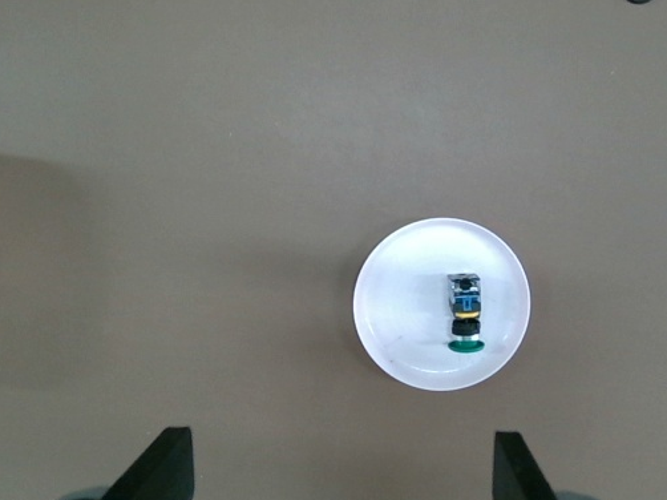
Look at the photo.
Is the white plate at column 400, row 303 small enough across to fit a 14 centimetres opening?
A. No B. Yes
A.
